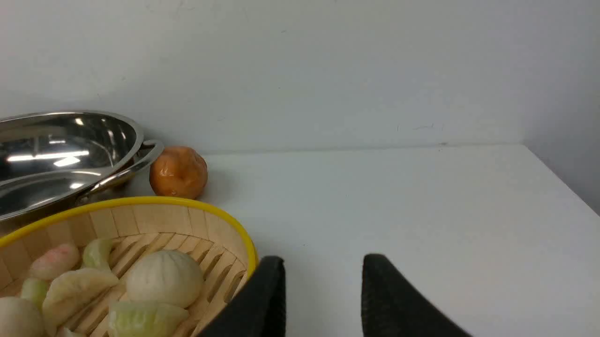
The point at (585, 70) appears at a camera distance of 53.3 centimeters.
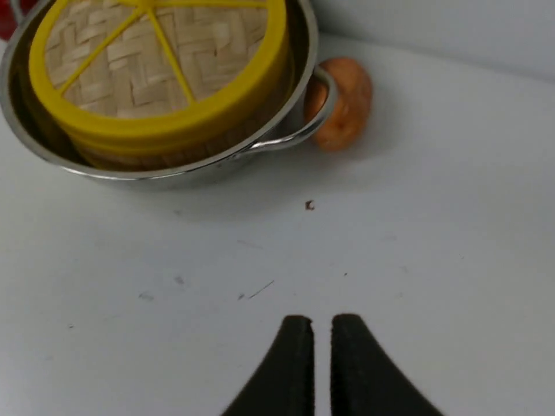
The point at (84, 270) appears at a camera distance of 45.8 centimeters.
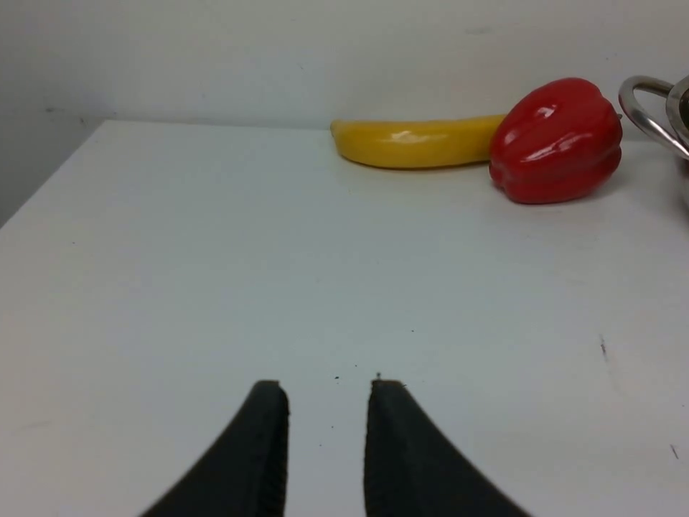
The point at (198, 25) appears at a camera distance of 48.2 centimeters.
